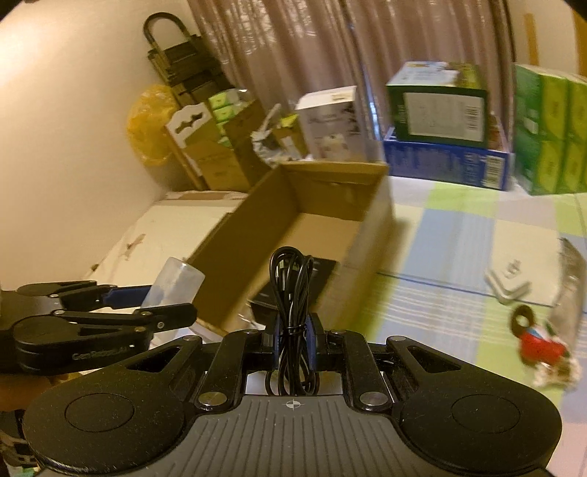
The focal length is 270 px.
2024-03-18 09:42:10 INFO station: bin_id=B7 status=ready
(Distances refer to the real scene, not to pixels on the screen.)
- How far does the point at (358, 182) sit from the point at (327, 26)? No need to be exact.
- ~130 cm
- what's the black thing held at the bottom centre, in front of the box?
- It's a bundled black cable.
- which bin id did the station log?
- B7
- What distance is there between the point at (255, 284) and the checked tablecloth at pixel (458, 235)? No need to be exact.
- Best guess: 37 cm.
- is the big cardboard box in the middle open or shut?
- It's open, with its top uncovered so you can see inside.
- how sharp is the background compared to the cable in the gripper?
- The background is a bit soft and blurry, while the cable looks sharper.
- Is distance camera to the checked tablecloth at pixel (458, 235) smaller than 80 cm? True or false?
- true
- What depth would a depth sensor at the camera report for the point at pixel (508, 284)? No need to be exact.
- It's roughly 29 cm from the lens.
